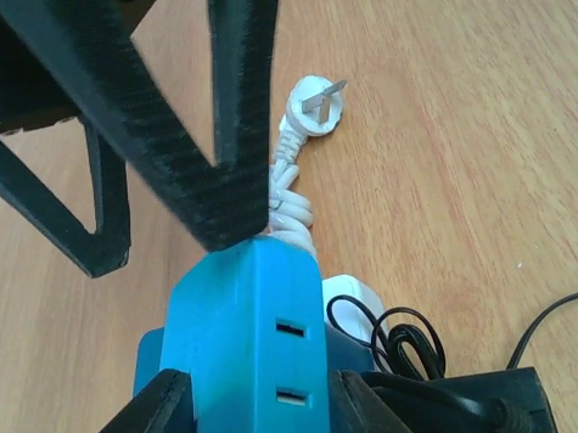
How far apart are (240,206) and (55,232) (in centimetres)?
8.7

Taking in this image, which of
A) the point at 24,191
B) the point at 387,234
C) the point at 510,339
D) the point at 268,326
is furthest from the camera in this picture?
the point at 387,234

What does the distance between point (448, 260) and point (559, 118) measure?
77 mm

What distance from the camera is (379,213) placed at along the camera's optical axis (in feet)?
0.77

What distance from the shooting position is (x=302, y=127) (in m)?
0.27

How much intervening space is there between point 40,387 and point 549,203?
12.66 inches

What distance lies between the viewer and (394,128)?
25.5cm

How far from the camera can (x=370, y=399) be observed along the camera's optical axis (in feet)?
0.26

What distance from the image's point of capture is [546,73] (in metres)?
0.22

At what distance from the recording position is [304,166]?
27.6 cm

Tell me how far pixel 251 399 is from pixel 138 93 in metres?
0.06

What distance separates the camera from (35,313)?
0.35 meters

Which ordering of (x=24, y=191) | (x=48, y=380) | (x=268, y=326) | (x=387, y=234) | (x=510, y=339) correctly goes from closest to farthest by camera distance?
(x=268, y=326)
(x=24, y=191)
(x=510, y=339)
(x=387, y=234)
(x=48, y=380)

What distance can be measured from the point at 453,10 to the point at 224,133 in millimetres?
225

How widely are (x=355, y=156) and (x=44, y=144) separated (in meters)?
0.38

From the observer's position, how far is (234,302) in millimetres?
96

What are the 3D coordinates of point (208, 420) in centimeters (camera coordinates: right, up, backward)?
(-1.5, -3.9, -8.8)

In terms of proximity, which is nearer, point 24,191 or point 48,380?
point 24,191

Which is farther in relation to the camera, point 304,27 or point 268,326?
point 304,27

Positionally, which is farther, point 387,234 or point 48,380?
point 48,380

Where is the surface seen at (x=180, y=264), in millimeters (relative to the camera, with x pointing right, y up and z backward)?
(-68, -30, -293)

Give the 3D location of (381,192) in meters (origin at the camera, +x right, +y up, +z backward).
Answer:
(0.045, 0.012, -0.240)

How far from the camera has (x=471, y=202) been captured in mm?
214
